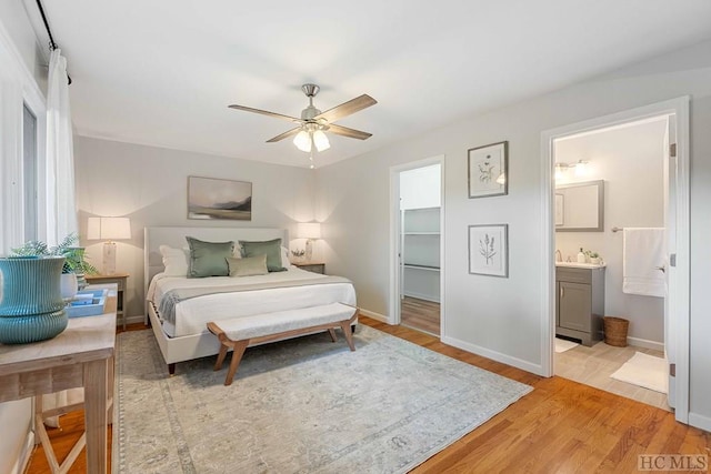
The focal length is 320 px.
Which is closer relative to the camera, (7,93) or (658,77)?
(7,93)

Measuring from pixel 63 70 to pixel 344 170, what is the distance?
11.2 ft

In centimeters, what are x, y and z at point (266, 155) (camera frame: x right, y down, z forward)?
(-137, -124, 491)

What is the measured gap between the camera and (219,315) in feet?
9.29

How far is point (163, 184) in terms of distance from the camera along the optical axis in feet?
14.6

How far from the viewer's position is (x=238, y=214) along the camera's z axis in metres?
5.01

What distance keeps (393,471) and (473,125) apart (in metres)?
2.99

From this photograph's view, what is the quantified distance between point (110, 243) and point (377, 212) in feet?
11.2

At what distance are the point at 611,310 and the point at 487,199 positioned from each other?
2.05m

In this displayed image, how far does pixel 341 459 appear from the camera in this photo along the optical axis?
1697mm

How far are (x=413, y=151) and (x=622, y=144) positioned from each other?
2.28 metres

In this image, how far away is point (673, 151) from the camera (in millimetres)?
2145

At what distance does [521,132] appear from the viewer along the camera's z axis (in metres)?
2.86

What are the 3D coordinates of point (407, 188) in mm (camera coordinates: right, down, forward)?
(973, -921, 6027)

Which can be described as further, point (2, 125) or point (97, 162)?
point (97, 162)

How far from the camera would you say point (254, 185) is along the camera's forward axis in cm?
517

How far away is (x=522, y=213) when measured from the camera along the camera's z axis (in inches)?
112

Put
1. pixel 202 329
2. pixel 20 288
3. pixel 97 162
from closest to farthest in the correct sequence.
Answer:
pixel 20 288, pixel 202 329, pixel 97 162

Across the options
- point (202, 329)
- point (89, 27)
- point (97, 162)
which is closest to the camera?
point (89, 27)

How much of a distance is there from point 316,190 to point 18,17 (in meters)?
4.21

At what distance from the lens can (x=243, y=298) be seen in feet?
9.73

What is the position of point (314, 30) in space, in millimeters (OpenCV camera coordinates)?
(-241, -1228, 1900)
